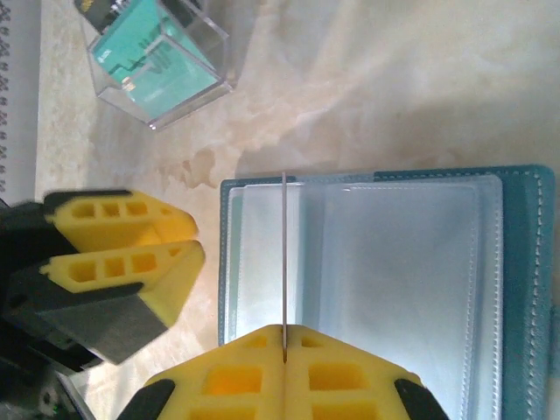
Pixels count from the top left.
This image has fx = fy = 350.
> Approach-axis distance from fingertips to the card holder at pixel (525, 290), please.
1.2 cm along the approach axis.
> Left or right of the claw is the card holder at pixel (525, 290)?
From what I can see, right.
